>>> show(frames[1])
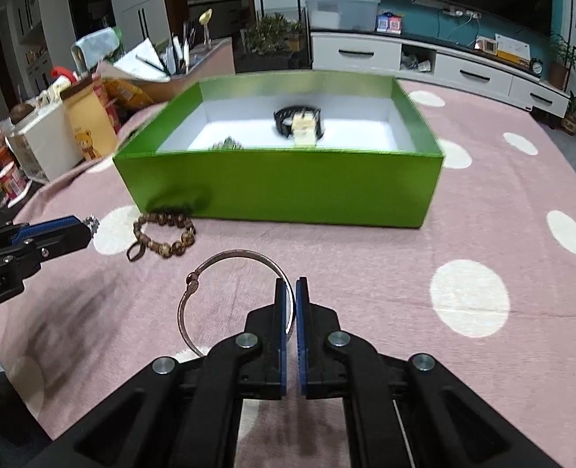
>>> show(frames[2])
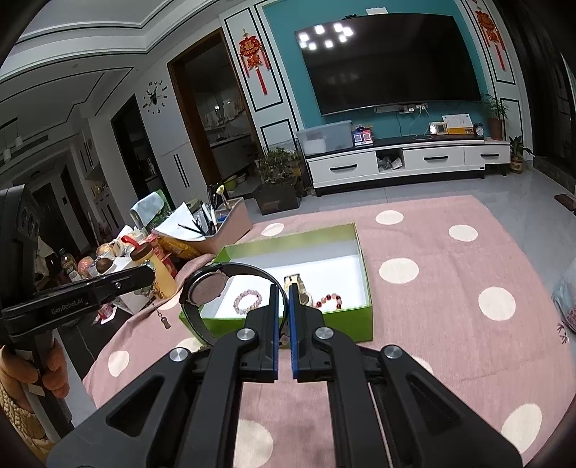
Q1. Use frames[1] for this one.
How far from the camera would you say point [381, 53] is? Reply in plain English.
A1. Somewhere near 139 cm.

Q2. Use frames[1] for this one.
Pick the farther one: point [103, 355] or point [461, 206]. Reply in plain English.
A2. I think point [461, 206].

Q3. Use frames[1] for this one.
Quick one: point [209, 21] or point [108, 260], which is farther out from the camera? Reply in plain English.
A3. I think point [209, 21].

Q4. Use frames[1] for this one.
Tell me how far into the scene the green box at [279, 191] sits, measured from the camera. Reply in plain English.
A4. Close to 20 cm.

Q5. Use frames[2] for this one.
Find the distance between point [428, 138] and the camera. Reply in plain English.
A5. It's about 143 cm away.

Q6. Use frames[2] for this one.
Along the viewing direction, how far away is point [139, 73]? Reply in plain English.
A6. Roughly 202 cm.

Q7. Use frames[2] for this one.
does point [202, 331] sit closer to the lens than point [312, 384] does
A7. yes

